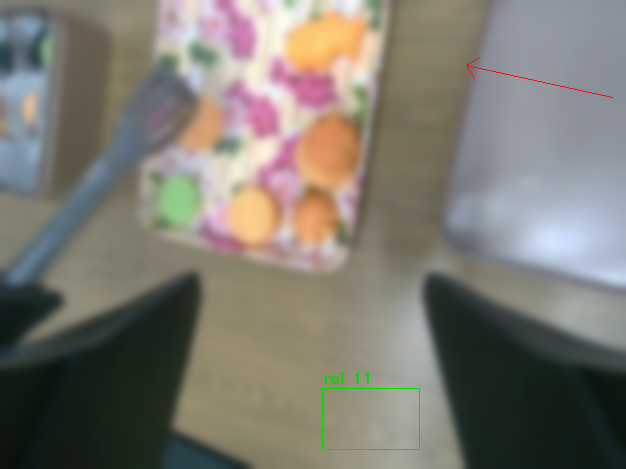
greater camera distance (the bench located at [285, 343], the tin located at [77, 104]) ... the tin
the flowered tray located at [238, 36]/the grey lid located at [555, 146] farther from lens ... the flowered tray
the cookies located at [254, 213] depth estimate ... 33.0 cm
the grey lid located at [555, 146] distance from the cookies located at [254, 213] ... 21.6 cm
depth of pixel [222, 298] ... 36.5 cm
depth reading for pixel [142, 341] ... 10.7 cm
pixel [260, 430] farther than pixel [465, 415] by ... 24.0 cm
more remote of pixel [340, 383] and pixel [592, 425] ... pixel [340, 383]
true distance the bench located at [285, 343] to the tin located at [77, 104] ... 30.5 cm
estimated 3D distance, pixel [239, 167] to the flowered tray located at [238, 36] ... 10.9 cm
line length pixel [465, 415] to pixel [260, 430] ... 28.3 cm
